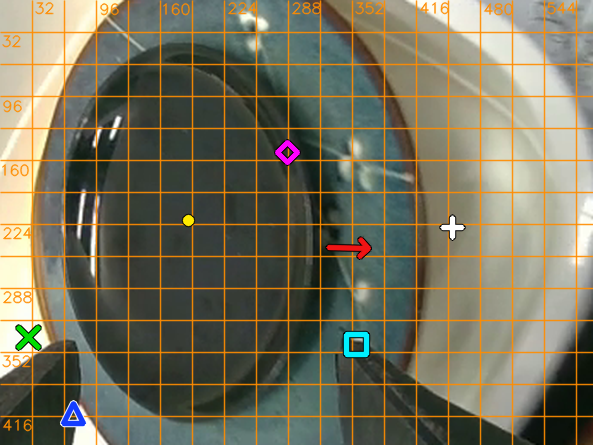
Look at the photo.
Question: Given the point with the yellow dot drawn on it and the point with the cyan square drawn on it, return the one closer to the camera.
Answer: the point with the cyan square drawn on it

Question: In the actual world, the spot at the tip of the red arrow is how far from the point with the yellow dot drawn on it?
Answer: 8.3cm

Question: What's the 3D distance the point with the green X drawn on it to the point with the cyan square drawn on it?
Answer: 29.0cm

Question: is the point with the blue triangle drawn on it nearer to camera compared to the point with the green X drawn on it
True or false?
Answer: true

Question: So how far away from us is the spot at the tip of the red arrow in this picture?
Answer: 22.3cm

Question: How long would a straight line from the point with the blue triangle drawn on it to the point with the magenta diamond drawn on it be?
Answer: 13.1cm

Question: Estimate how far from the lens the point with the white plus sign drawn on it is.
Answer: 24.6cm

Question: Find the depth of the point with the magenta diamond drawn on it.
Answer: 24.1cm

